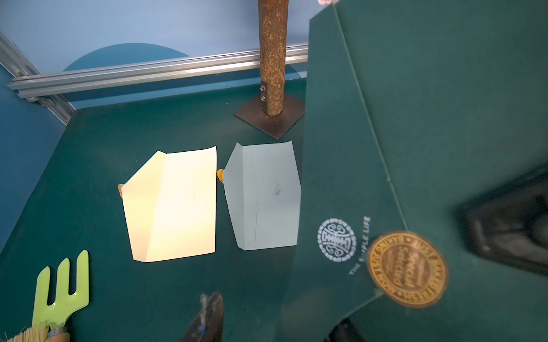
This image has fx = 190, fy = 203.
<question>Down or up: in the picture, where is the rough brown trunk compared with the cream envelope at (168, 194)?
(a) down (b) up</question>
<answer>b</answer>
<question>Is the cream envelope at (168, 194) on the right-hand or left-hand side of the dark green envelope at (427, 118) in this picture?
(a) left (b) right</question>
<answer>a</answer>
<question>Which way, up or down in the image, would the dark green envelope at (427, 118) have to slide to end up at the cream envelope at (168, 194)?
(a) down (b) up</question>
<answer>a</answer>
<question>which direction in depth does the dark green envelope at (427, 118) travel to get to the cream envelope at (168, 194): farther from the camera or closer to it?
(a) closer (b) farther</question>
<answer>b</answer>
